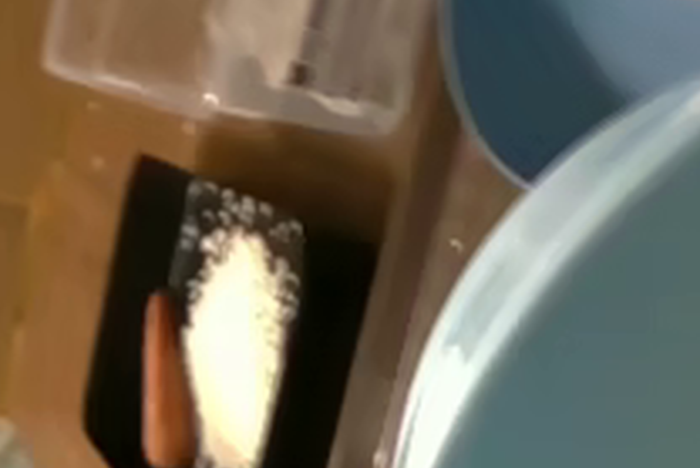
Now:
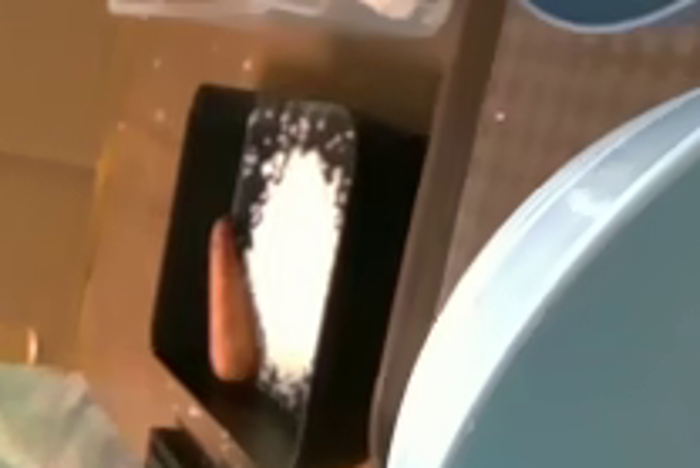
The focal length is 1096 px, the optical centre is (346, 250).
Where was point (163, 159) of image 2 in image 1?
[99, 212]
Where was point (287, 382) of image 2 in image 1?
out of view
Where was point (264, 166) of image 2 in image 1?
[204, 241]
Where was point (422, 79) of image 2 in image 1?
[373, 182]
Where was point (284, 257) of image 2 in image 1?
[224, 347]
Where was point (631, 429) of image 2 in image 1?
out of view
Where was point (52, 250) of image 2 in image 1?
out of view
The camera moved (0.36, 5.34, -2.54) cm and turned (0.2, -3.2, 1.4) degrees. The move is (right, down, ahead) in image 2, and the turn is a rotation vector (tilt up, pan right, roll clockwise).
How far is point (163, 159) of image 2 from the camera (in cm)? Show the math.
Same point in image 1: (99, 212)
Lens distortion: small
With the camera's turn undone = (99, 212) rotated by (-0.2, 3.2, -1.4) degrees = (162, 221)
Shift in y = 221 − 159 = 62 px
Pixels from centre = 221 − 250 = -29 px
Depth = (focal length × move down − pixels from centre × move ahead) ÷ shift = (1096 × 5.34 − (-29) × (-2.54)) ÷ 62 = (5852.64 − 73.66) ÷ 62 = 5778.98 ÷ 62 = 93.2 cm
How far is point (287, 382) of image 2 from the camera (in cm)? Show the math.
Same point in image 1: out of view, so can't triangulate
Depth ≈ 63.3 cm
